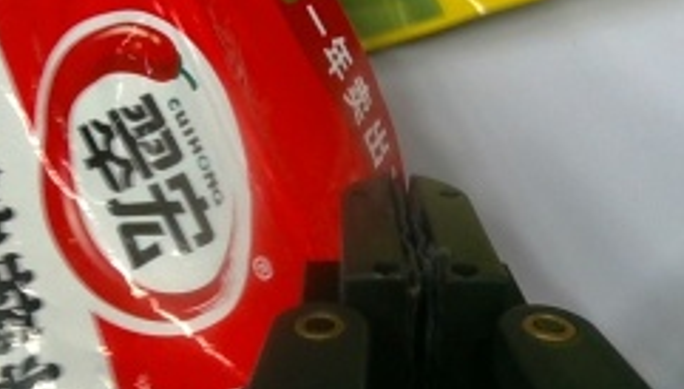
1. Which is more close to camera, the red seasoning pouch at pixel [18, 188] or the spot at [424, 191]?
spot at [424, 191]
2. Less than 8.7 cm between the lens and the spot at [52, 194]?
No
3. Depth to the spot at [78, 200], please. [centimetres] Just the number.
16
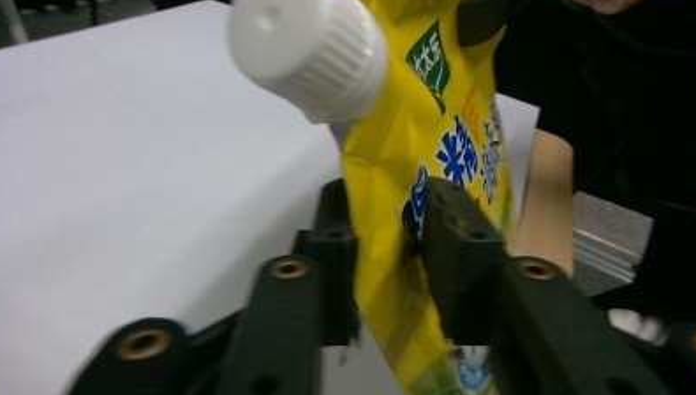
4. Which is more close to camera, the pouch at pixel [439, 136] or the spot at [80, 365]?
pouch at pixel [439, 136]
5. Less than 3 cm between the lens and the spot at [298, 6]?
No
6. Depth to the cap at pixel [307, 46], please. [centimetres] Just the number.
7
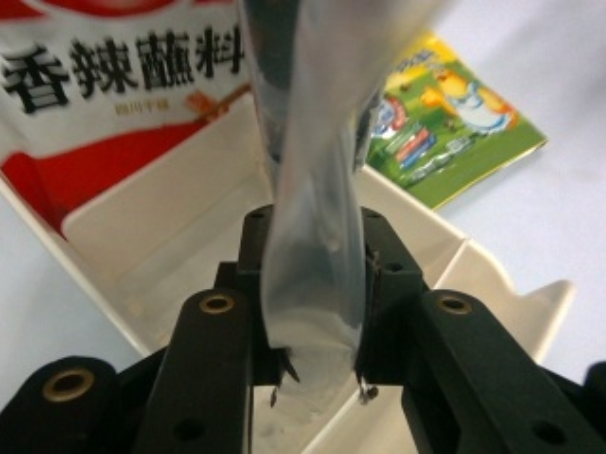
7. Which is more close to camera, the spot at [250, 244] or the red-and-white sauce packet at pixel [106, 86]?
spot at [250, 244]
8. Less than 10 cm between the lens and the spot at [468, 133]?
No
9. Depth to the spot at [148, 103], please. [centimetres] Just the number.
19
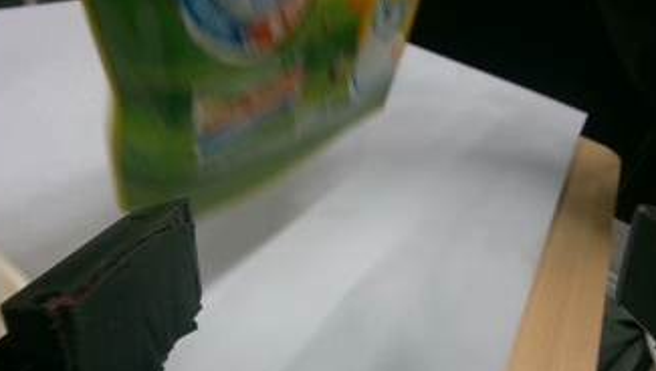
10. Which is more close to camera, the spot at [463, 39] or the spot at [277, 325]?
spot at [277, 325]
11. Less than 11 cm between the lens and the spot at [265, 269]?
No
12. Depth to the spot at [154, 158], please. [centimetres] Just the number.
16
